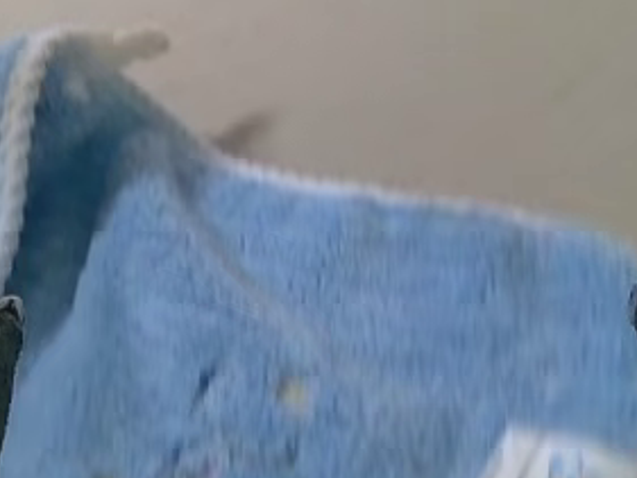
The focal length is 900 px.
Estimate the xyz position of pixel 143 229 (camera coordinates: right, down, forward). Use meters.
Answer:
(-0.045, -0.002, 0.229)

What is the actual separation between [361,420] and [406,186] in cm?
8.1

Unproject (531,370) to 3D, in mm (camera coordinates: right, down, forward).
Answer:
(40, 25, 170)

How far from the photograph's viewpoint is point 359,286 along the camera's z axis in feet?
0.658

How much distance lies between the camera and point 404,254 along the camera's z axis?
0.206m

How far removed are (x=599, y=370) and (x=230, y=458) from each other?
0.070m

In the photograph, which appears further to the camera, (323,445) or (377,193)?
(377,193)

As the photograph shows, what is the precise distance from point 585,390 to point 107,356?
0.332 ft

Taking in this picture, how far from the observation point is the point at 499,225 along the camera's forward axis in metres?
0.208

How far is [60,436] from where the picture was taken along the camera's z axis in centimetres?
18.2

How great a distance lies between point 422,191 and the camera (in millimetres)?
228

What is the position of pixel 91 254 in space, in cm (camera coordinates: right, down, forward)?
(-5.9, 0.4, 22.8)

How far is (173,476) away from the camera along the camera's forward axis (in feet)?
0.545

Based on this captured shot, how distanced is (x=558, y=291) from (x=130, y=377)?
0.092 m

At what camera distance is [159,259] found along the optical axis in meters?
0.221

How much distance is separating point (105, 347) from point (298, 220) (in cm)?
5.9

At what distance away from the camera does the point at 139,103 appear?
0.835 feet

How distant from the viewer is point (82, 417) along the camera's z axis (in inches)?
7.26

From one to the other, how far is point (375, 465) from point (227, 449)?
0.029m
